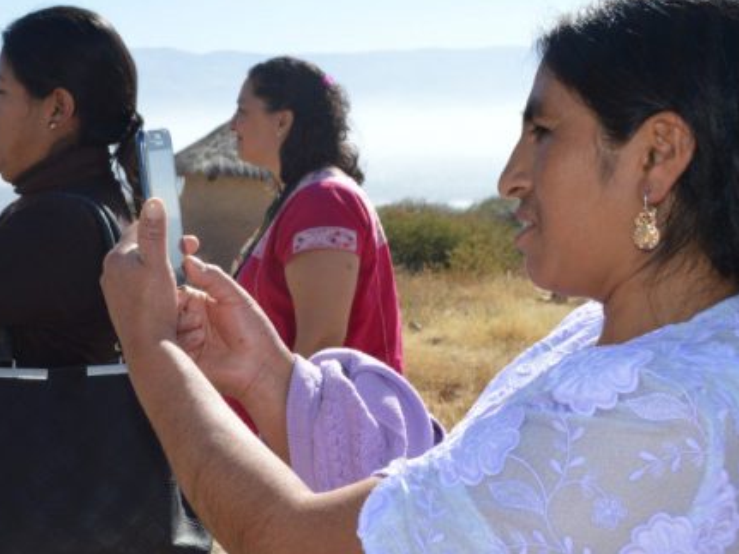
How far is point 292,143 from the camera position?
12.1 ft

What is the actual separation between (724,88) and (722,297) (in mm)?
226

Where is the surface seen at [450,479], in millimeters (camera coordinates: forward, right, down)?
(1162, 78, 196)

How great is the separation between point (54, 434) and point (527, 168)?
3.66ft

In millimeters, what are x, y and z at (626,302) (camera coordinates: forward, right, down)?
(1398, 293, 30)

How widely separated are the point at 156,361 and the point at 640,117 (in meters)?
0.62

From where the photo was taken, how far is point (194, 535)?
223cm

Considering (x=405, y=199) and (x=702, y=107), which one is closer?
(x=702, y=107)

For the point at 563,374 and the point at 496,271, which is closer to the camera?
the point at 563,374

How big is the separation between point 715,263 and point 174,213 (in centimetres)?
73

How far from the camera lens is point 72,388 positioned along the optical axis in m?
2.15

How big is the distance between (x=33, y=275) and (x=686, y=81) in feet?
4.41

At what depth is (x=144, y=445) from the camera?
2.17m

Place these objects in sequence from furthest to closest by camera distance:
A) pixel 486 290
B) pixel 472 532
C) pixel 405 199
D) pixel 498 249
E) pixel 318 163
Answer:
pixel 405 199 > pixel 498 249 > pixel 486 290 > pixel 318 163 > pixel 472 532

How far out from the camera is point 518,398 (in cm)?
122

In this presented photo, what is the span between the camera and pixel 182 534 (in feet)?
7.21

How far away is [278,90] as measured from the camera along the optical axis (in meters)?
3.77

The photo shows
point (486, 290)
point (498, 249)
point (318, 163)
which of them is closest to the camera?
point (318, 163)

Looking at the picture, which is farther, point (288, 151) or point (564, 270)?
point (288, 151)

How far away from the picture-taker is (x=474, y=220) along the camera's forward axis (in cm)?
2790

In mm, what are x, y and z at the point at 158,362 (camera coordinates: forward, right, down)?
(1408, -252, 103)

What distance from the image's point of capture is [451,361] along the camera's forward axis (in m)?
11.1

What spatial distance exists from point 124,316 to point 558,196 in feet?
1.80
